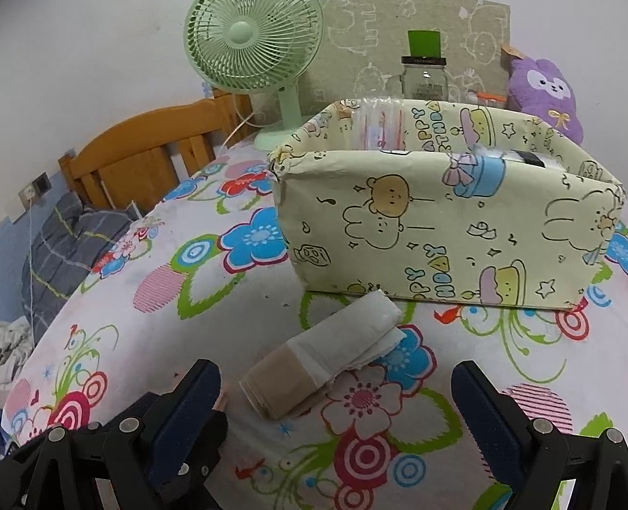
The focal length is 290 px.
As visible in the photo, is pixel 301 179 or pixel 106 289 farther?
pixel 106 289

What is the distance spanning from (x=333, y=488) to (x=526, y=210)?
0.511 ft

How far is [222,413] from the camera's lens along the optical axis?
0.415 feet

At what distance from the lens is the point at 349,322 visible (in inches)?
5.98

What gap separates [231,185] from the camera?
0.373 m

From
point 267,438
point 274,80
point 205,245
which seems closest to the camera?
point 267,438

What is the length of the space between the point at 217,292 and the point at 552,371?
234 millimetres

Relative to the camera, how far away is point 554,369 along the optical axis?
11.5 cm

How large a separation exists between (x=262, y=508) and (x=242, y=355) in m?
0.092

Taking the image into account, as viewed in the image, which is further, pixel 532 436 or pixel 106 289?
pixel 106 289

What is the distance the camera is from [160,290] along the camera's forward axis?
23.0cm

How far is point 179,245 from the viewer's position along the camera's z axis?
0.282m

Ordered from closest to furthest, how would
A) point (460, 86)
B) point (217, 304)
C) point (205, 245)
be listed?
point (217, 304), point (205, 245), point (460, 86)

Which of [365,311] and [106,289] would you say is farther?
[106,289]

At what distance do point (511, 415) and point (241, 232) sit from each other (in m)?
0.257

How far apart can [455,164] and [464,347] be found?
10.0 centimetres

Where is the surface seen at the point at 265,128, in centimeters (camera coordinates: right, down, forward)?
(-9.6, -24.5, 52.8)

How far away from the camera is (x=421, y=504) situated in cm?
8.5

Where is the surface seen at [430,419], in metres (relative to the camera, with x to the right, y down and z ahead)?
(0.055, 0.078, 0.117)

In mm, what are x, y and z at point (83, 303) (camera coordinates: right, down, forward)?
(-247, 44, 239)

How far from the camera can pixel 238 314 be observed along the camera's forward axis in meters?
0.194

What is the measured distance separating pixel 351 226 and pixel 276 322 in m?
0.081

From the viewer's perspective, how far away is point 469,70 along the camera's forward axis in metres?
0.427
